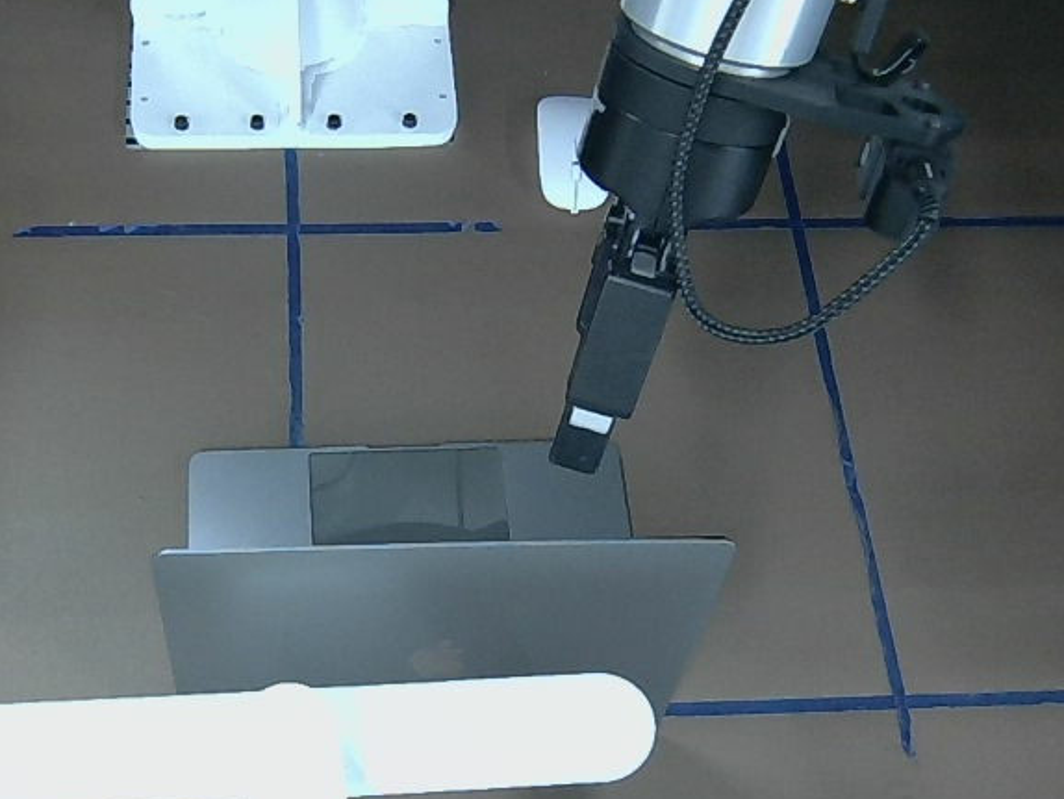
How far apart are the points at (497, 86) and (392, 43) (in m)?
0.094
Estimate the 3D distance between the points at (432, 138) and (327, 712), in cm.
68.6
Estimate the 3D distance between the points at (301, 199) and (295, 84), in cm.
8.9
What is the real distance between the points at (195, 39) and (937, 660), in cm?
75.4
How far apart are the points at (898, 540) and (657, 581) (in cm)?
31.8
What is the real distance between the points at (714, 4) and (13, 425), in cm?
61.7
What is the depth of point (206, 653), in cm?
71.9
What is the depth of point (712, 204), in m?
0.490
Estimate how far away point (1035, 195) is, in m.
1.053
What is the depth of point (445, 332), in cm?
96.5
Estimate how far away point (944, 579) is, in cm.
89.6
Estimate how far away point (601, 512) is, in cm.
90.1
